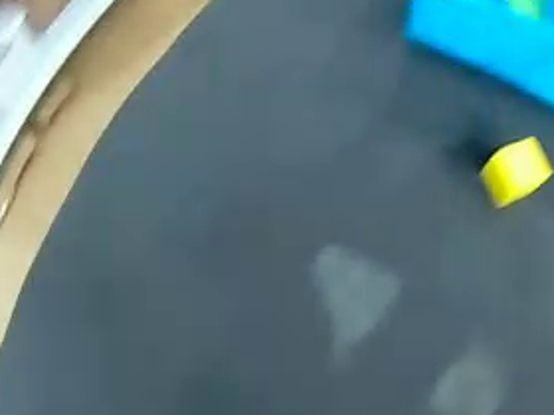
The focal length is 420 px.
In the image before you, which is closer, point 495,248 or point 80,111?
point 495,248

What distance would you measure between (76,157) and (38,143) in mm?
219

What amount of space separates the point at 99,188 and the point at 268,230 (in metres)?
0.156

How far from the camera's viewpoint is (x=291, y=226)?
0.290 m

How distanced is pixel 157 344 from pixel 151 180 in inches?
4.99

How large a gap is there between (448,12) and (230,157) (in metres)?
0.194

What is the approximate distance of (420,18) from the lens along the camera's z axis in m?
0.288

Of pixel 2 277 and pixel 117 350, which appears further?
pixel 2 277

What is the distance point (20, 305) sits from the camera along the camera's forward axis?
1.055ft

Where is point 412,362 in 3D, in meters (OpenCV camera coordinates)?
(0.087, 0.100, 0.245)

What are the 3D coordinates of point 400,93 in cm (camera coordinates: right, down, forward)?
(9.1, -9.1, 30.5)

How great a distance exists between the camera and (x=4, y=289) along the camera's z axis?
1204 millimetres

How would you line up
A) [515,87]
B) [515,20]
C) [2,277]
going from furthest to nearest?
[2,277] → [515,87] → [515,20]

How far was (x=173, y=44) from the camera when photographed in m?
0.367

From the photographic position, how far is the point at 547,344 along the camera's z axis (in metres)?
0.228

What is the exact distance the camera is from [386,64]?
0.316m

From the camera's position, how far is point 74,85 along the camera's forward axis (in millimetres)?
1375

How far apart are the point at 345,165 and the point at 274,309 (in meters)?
0.113

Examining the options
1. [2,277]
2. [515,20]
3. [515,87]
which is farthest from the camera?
[2,277]

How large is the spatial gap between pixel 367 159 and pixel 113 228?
0.203m

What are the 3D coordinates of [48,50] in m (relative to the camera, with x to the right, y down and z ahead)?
(-0.821, -0.585, 1.247)

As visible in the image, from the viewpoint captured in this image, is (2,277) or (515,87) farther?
(2,277)

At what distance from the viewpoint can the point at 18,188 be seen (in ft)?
4.265
